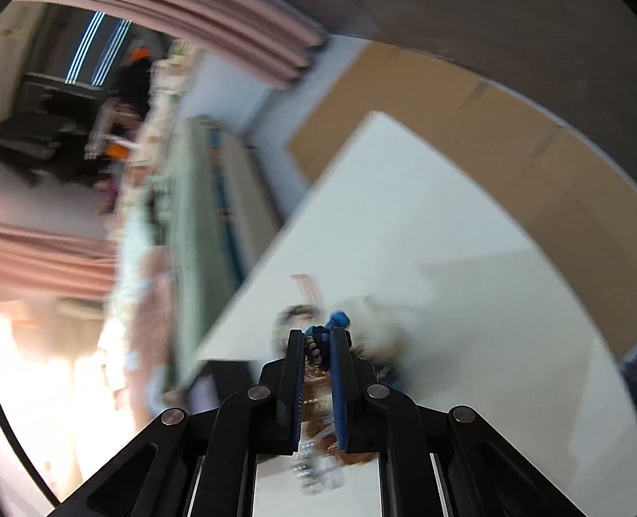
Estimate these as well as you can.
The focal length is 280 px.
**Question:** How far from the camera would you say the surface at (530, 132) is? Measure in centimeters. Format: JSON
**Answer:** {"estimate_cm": 45.4}

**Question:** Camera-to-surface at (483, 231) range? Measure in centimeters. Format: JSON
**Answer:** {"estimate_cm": 13.7}

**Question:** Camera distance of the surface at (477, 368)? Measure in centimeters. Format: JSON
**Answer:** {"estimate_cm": 12.4}

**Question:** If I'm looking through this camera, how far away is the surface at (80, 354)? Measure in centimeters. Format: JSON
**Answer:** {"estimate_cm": 158.4}

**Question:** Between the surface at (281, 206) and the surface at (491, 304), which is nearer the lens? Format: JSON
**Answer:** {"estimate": "surface at (491, 304)"}

